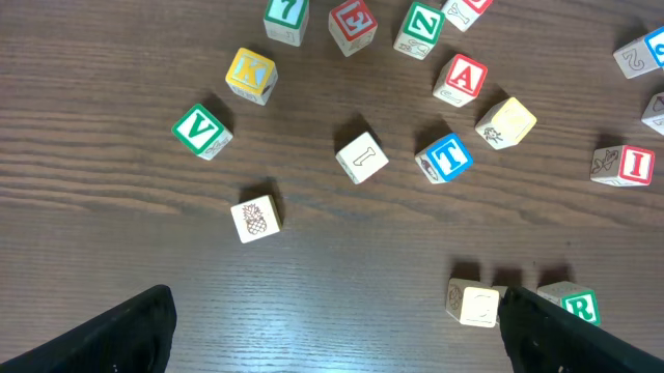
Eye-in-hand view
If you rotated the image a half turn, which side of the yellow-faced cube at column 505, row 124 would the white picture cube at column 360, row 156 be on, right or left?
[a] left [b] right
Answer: b
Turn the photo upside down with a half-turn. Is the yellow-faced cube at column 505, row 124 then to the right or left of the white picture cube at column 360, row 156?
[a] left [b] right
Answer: a
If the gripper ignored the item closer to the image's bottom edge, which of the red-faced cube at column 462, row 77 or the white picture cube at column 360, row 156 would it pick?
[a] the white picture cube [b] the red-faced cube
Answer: b
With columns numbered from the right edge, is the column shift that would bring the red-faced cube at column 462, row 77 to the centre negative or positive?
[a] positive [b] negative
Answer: a
